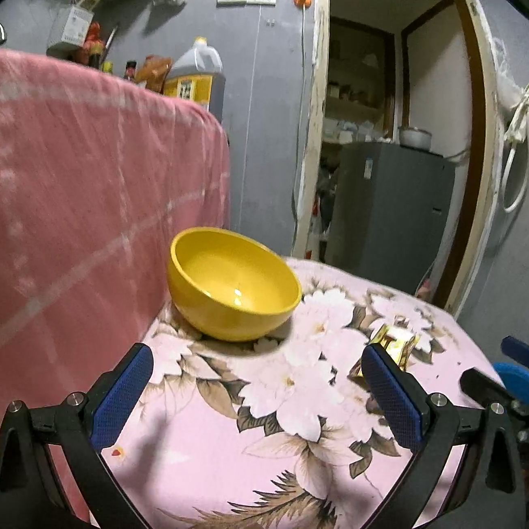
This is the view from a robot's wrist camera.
**Question:** Would you mind estimating how wide the yellow bowl is in centimetres? No need to be exact. Reply in plain English.
**Answer:** To grasp the yellow bowl, the gripper must open about 11 cm.

**Question:** Which one is less deep in the scene, the pink cloth seen at column 66, row 175 or the yellow bowl? Reply in plain English.
**Answer:** Between the pink cloth seen at column 66, row 175 and the yellow bowl, the one closer to the camera is the pink cloth.

